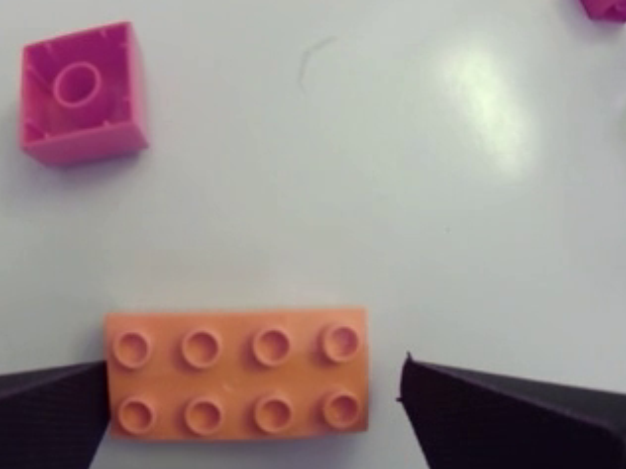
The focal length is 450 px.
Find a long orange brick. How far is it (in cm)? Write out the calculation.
Pixel: (258, 375)
Opposite edges: (108, 378), (368, 372)
Size in pixels = sqrt((368 - 108)**2 + (378 - 372)**2) = 260 px
True size ~ 6.3 cm
Depth = focal length * true size / size in pixels = 450 * 6.3 / 260 = 10.9 cm
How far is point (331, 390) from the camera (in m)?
0.10
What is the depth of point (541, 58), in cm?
13.4
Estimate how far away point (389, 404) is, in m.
0.12
